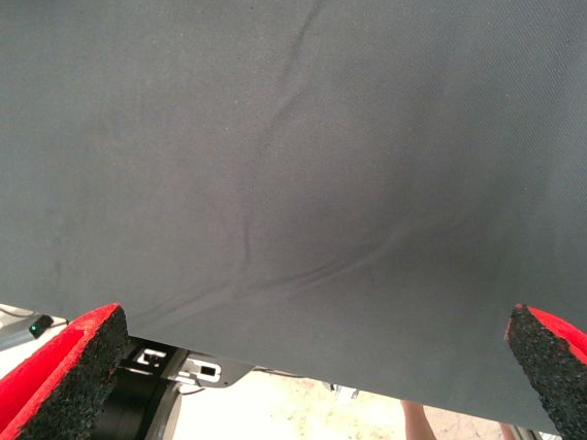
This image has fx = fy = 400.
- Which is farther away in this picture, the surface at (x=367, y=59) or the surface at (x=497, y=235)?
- The surface at (x=497, y=235) is more distant.
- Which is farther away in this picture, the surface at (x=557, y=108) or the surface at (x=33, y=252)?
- The surface at (x=33, y=252) is more distant.
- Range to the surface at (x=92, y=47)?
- About 0.199 meters from the camera.
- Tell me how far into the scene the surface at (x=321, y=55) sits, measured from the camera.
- 0.196 meters from the camera.
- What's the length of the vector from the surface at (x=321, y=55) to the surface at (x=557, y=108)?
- About 0.121 meters.
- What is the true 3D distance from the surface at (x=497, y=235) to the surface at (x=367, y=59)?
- Around 0.121 meters.
